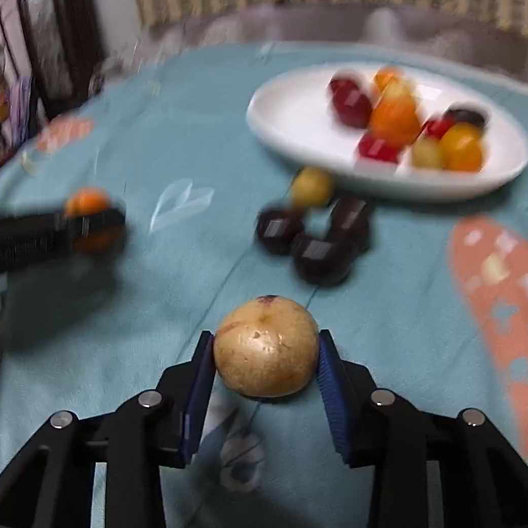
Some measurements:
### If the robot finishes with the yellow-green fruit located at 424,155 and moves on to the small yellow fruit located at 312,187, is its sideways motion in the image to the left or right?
left

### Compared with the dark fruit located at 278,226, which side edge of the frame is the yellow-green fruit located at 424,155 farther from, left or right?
left

